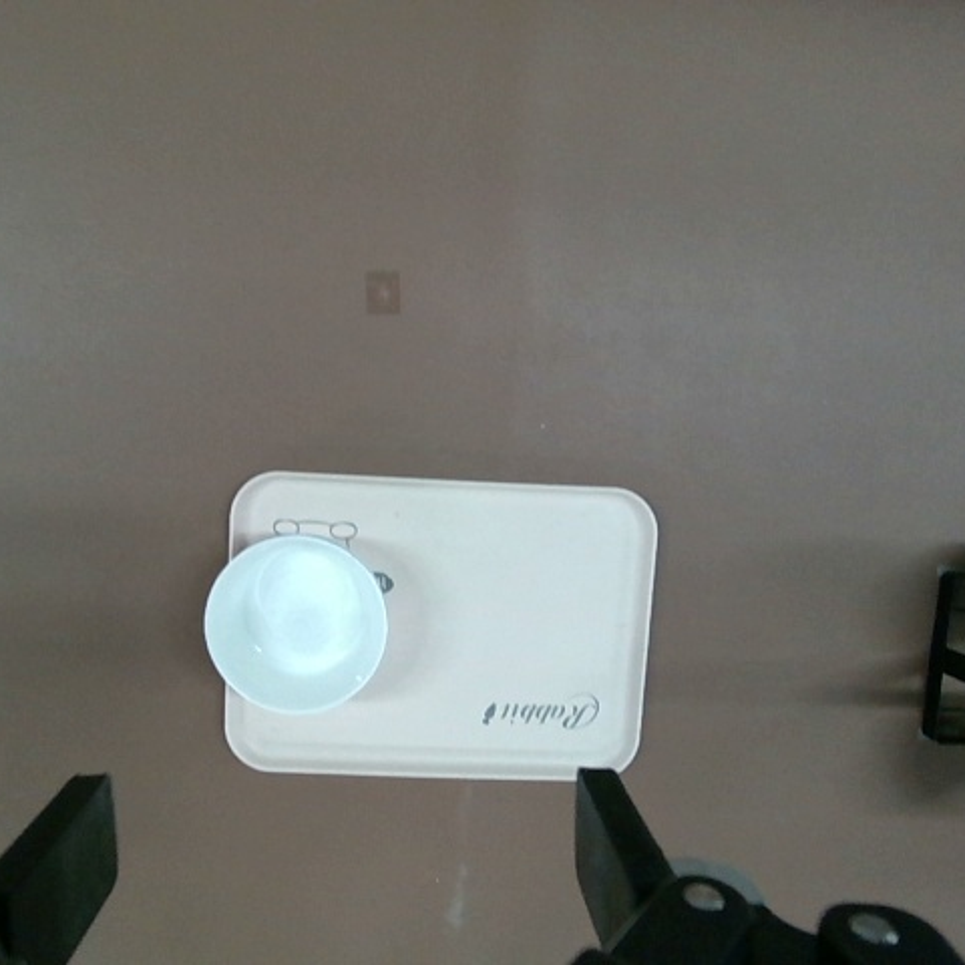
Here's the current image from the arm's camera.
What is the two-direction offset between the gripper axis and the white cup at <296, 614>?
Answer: left: 6.2 centimetres, down: 5.8 centimetres
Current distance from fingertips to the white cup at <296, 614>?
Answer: 39.0 centimetres
